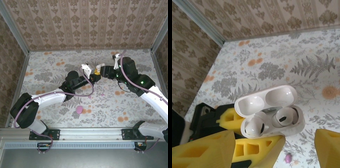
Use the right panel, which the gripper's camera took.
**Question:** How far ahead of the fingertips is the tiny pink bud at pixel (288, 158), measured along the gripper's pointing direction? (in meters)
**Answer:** 0.177

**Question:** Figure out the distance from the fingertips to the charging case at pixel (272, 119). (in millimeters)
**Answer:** 29

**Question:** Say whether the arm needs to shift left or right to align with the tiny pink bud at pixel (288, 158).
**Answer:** right

